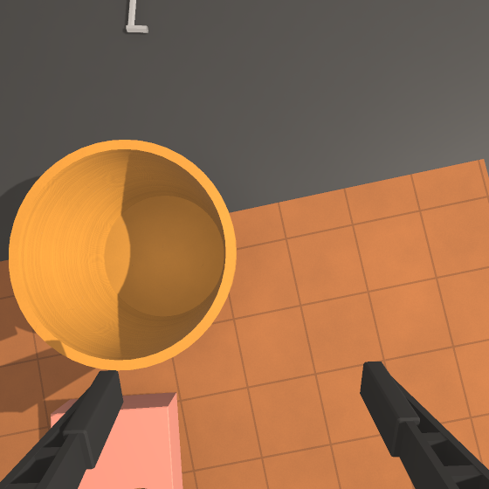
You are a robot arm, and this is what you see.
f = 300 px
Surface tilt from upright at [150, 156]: 2°
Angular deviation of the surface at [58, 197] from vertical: 3°
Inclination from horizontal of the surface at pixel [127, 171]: 84°
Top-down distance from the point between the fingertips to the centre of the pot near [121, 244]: 7 cm
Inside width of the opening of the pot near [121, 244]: 10 cm
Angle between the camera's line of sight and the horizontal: 86°
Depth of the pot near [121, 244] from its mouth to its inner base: 7 cm
